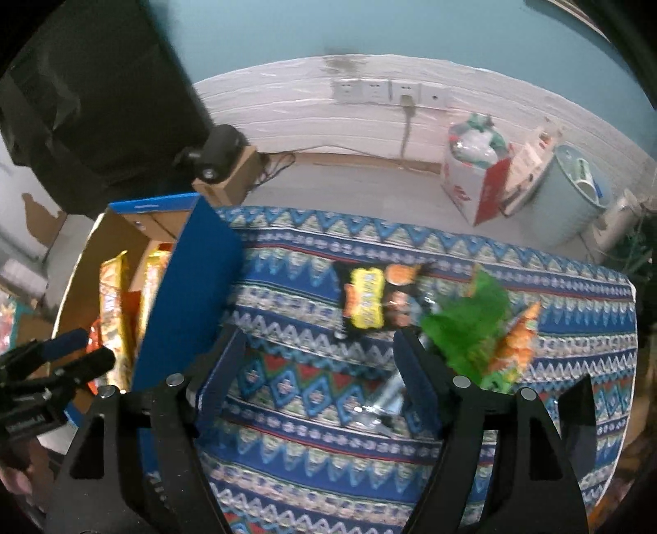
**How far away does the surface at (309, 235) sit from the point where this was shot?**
30.1 cm

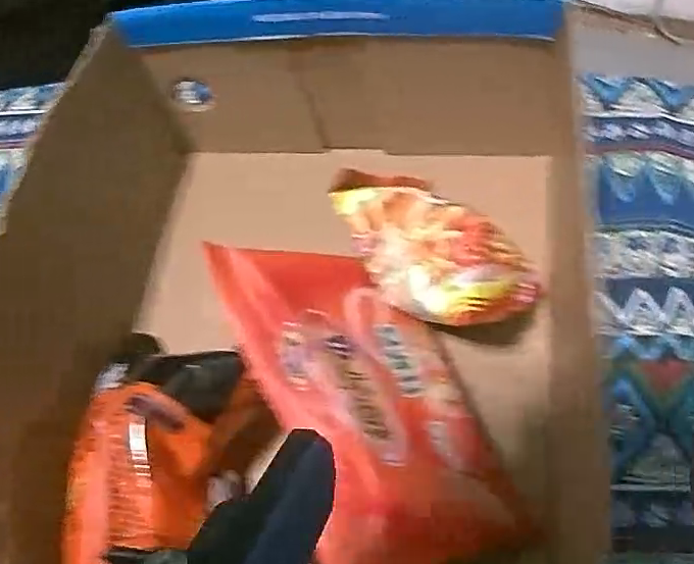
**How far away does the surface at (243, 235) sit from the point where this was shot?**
34.0 cm

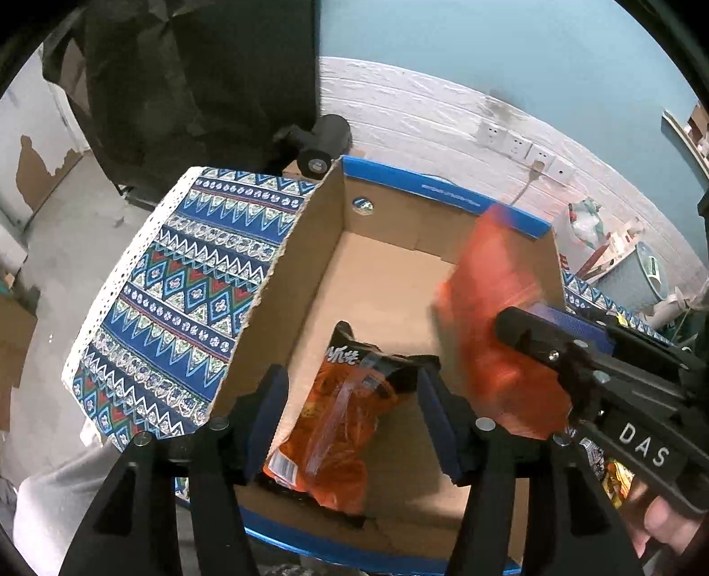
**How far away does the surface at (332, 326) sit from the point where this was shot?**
27.9 cm

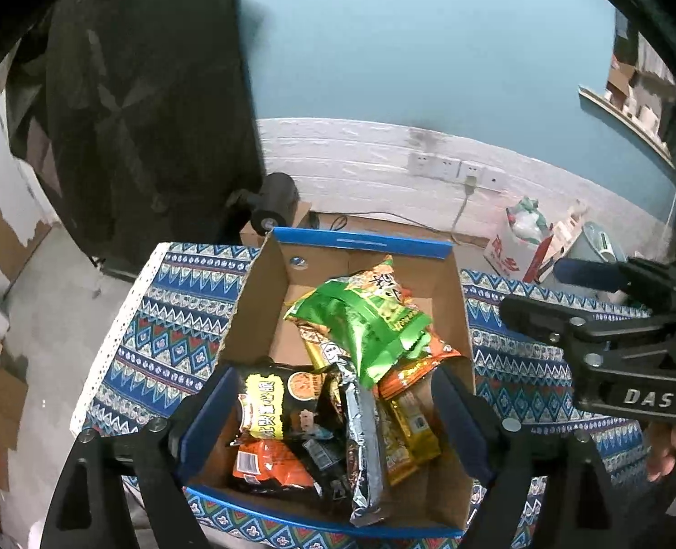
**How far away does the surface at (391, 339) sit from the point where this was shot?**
21.2 cm

